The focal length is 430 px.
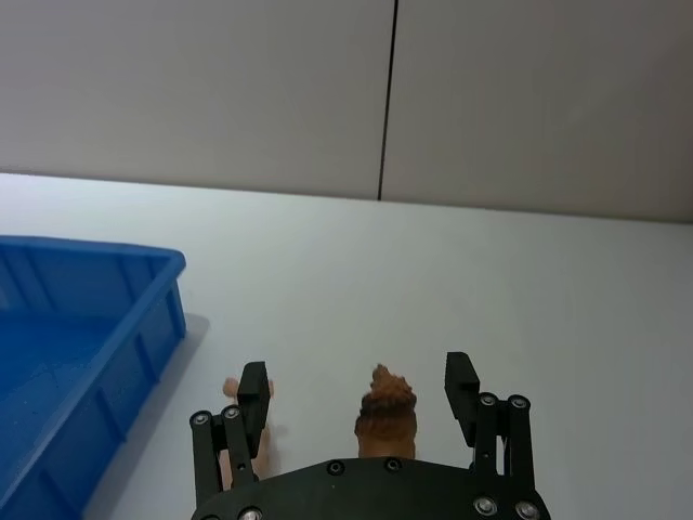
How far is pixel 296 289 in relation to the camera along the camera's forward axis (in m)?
0.417

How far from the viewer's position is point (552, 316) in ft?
1.302

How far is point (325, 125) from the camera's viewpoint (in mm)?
528

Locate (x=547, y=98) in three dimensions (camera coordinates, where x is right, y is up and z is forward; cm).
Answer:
(22.8, 18.4, 47.8)

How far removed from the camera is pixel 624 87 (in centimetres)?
46.1

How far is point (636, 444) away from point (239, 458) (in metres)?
0.288

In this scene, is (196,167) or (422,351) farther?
(196,167)

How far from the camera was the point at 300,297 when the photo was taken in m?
0.409

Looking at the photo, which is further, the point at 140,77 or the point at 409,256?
the point at 140,77

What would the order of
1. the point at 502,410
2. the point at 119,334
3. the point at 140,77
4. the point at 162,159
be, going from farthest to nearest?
1. the point at 162,159
2. the point at 140,77
3. the point at 119,334
4. the point at 502,410

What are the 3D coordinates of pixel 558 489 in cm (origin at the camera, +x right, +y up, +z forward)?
(13.3, -14.2, 26.3)

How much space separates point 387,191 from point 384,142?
66 mm

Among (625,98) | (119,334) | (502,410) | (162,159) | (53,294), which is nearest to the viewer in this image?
(502,410)

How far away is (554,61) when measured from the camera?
0.456 m

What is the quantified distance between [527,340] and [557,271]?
0.124 metres

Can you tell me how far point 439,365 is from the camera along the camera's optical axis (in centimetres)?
34.6

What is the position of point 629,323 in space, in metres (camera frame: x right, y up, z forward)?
(0.263, -0.058, 0.391)

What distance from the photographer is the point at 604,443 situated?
0.950 ft

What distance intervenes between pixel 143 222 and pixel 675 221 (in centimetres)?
66.0

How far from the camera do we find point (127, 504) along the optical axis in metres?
0.246

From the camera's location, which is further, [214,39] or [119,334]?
[214,39]

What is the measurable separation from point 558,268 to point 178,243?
0.417 m

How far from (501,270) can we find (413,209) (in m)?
0.146
